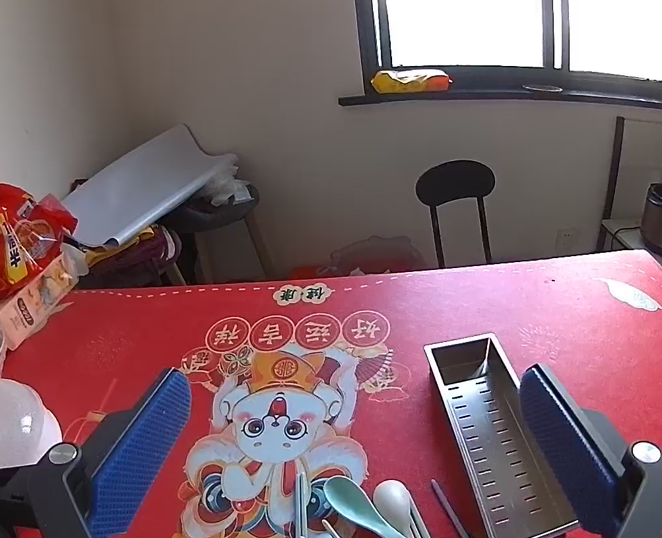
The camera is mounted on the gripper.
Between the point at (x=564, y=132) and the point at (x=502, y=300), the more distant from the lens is the point at (x=564, y=132).
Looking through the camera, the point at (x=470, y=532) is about 0.33 metres away.
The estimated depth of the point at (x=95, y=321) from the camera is 0.70 metres.
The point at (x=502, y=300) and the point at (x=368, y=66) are 0.93 metres apart.
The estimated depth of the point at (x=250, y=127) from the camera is 1.29 metres.
